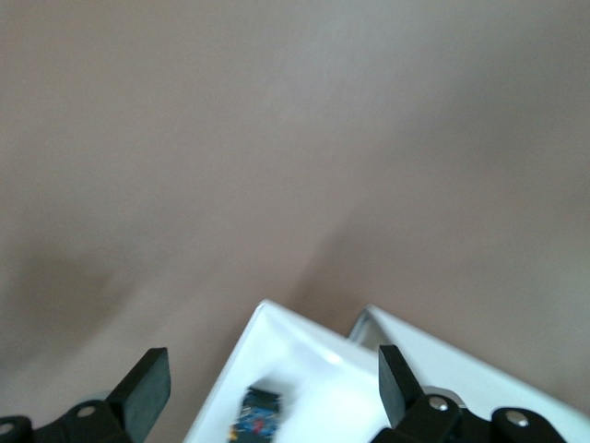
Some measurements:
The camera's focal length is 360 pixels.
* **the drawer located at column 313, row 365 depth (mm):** 325
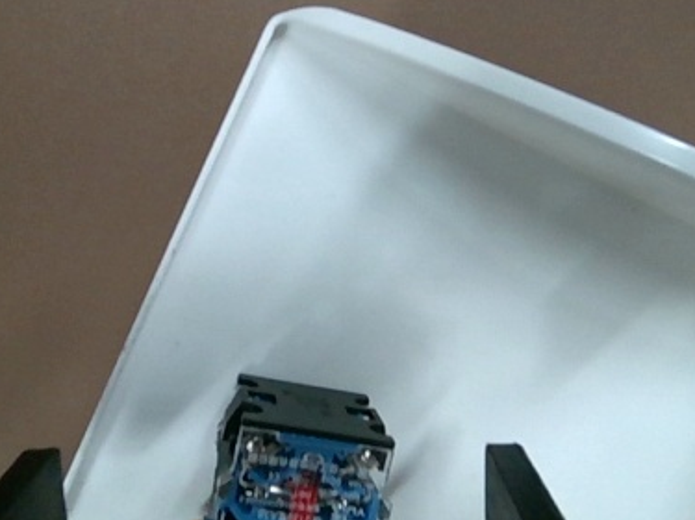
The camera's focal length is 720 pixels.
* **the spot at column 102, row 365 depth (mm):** 317
